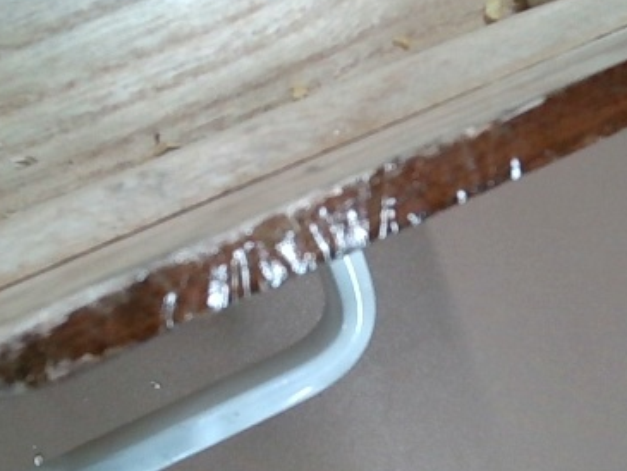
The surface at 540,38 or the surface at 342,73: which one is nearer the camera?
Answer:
The surface at 540,38
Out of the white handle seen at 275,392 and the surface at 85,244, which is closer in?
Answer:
The surface at 85,244
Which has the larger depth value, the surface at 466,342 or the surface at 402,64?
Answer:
The surface at 466,342
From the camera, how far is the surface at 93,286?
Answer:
8.2 centimeters
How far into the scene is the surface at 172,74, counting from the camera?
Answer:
14.8 centimeters
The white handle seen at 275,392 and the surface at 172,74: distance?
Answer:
7.2 centimeters
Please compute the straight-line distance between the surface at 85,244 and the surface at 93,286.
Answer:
2.5 centimeters
